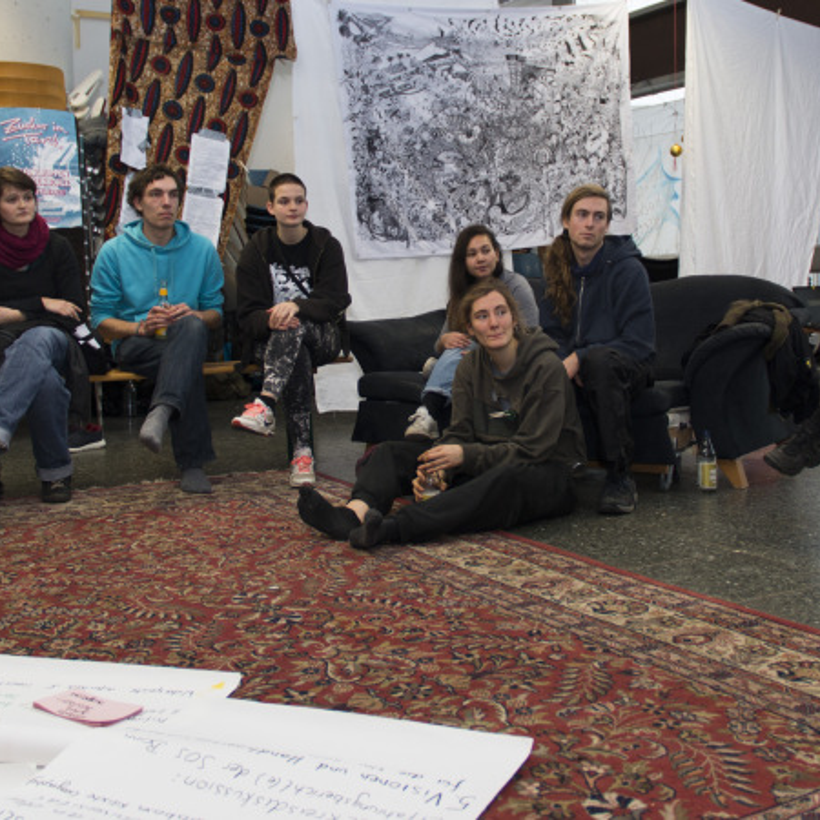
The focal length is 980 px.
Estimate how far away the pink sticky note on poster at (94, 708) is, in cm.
153.1
